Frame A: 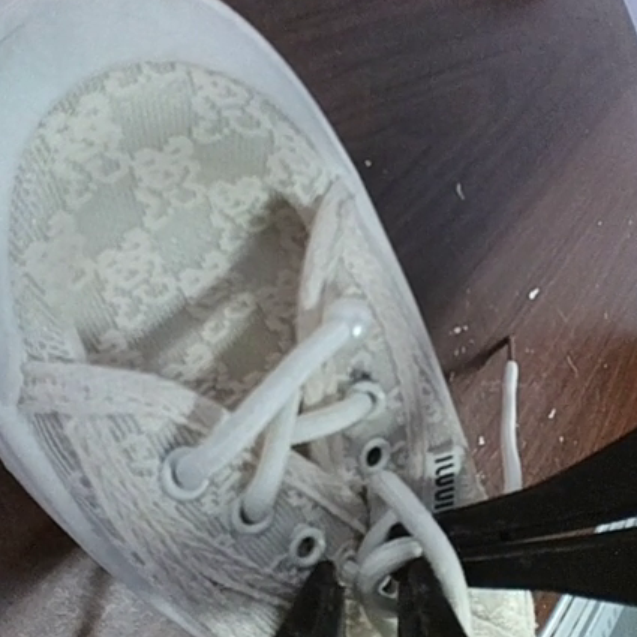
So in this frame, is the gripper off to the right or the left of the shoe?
right
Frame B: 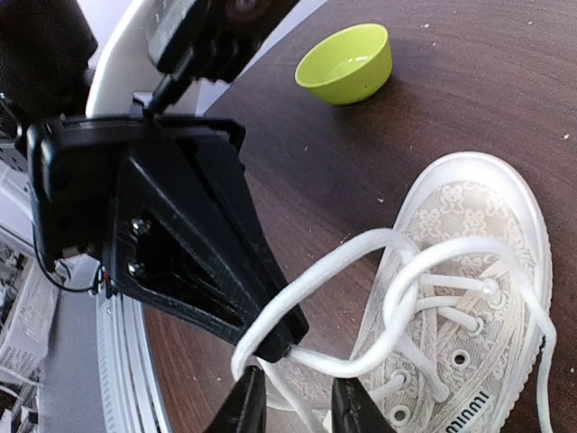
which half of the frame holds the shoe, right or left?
right
